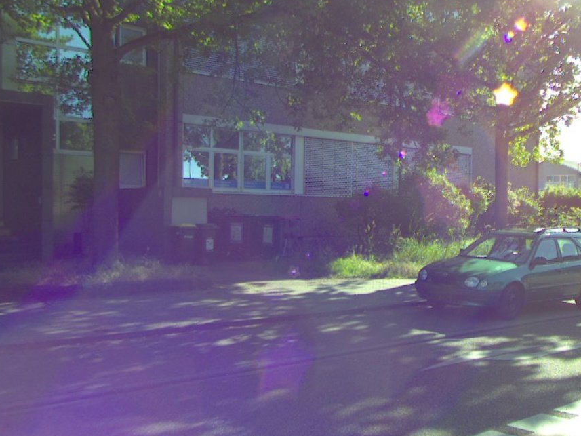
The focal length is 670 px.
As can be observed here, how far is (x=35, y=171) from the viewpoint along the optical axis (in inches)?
639

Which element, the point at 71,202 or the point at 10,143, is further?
the point at 71,202

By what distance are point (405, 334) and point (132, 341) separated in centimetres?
356

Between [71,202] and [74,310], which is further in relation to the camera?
[71,202]

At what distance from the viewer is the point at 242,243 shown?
1959cm

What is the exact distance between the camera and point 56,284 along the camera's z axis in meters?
10.8

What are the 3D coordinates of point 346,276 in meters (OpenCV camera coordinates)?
(1.29, 1.27, 15.14)

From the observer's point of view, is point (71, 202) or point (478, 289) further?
point (71, 202)

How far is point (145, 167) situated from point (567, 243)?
13.8 meters

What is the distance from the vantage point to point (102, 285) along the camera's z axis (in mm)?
11130

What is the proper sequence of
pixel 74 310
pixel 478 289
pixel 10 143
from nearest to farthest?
1. pixel 74 310
2. pixel 478 289
3. pixel 10 143

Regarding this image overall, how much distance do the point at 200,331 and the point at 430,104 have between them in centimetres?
580

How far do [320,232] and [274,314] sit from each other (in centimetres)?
1214

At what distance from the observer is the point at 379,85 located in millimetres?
12676

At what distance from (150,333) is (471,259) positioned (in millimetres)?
5410

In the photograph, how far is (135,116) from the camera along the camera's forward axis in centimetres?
1816

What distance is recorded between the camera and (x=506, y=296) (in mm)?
10456

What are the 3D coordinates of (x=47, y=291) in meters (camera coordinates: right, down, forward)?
(-3.81, 1.11, 10.76)

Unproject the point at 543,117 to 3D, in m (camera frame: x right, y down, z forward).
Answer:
(7.60, -2.89, 19.89)

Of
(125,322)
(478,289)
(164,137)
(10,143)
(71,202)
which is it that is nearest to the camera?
(125,322)

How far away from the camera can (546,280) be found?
1106 cm

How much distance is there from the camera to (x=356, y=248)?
61.6 feet

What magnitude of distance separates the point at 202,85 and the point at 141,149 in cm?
287
